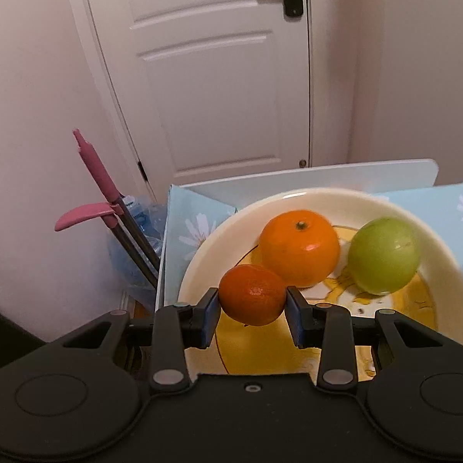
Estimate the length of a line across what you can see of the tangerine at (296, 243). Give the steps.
Physical size ~ 5.5 cm
Endpoints: (270, 220), (330, 272)
Size in the image = sqrt((330 - 270)**2 + (272 - 220)**2) = 79 px
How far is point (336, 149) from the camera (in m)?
1.250
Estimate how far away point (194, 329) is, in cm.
10.3
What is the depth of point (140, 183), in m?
1.258
